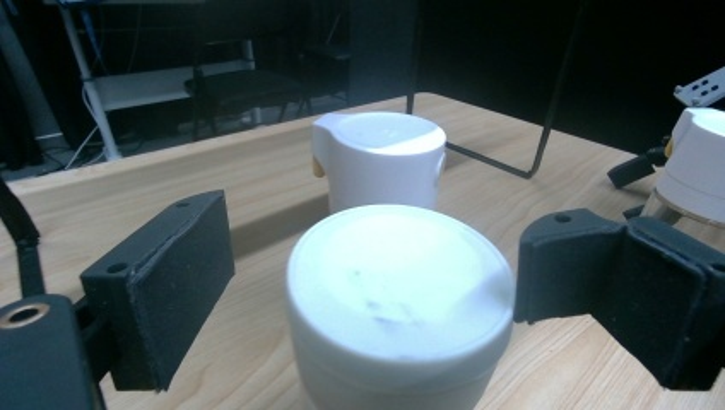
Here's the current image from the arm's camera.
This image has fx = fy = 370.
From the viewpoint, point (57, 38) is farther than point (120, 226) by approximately 123.7 centimeters.
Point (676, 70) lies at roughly 54.8 centimeters from the camera.
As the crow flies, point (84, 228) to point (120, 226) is 2.6 centimeters.
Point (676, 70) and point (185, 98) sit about 198.7 centimeters from each other.
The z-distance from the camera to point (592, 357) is 22.4 centimeters.
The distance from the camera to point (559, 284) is 7.8 centimeters.
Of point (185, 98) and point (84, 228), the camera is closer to point (84, 228).
